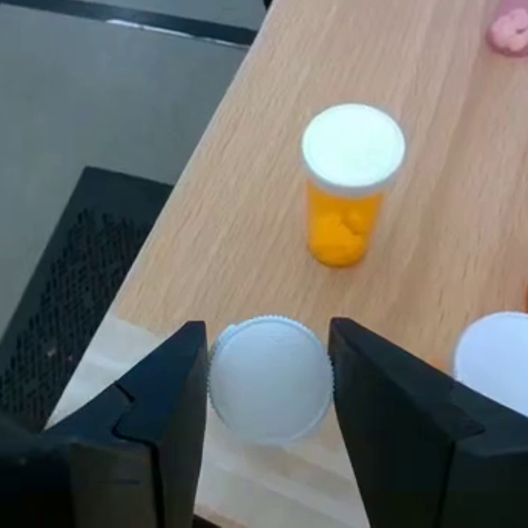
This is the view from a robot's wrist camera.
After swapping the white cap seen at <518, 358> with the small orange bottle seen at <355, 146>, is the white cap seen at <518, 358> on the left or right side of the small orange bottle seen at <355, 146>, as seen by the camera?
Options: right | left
left
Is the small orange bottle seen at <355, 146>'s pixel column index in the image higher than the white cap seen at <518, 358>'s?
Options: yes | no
no
